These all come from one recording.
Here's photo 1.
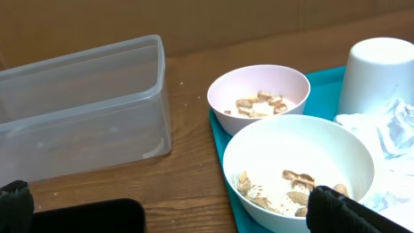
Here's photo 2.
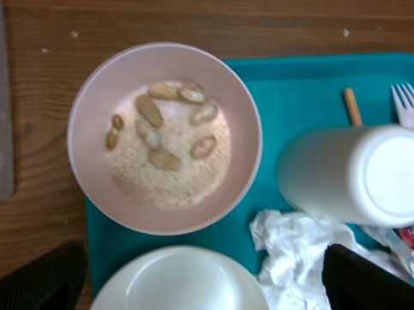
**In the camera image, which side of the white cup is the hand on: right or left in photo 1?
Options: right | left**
left

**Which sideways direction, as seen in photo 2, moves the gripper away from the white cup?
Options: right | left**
left

